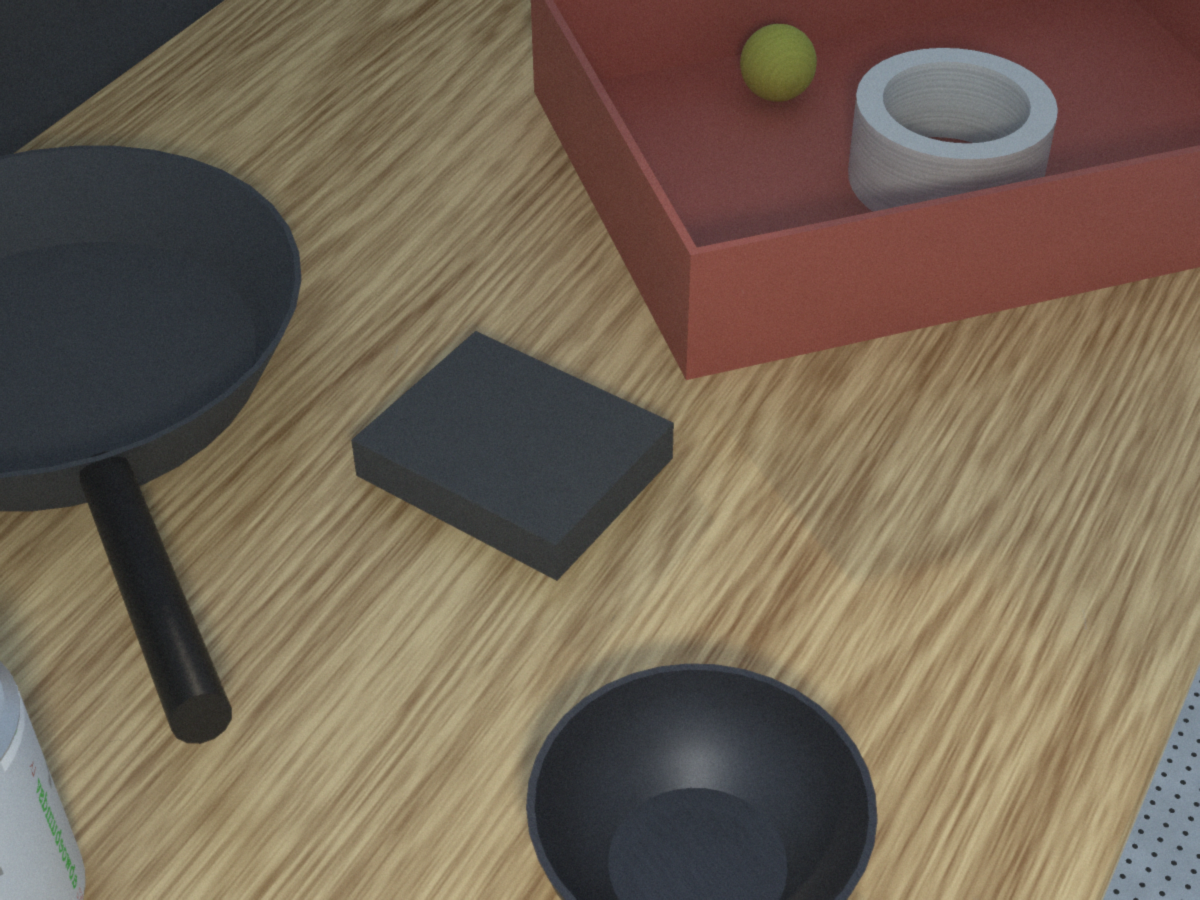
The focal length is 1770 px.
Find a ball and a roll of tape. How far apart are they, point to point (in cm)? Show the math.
Ball: at (778, 62), depth ≈ 97.4 cm
Roll of tape: at (947, 110), depth ≈ 96.7 cm
Difference in the image plane ≈ 9.6 cm
Depth difference = 97.4 - 96.7 = 0.7 cm
Straight-line distance = sqrt(difference in the image plane^2 + depth difference^2) = sqrt(9.6^2 + 0.7^2) = 9.6 cm
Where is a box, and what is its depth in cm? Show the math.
Location: (514, 453)
Edge pixels: (406, 392), (625, 507)
Span in the image = sqrt((625 - 406)^2 + (507 - 392)^2) = 247 px
Actual span ≈ 11.4 cm
Distance = focal length * actual span / span in the image = 1770 * 11.4 / 247 = 81.7 cm
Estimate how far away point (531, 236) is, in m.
0.92
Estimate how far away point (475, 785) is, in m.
0.68
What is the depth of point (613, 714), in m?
0.66
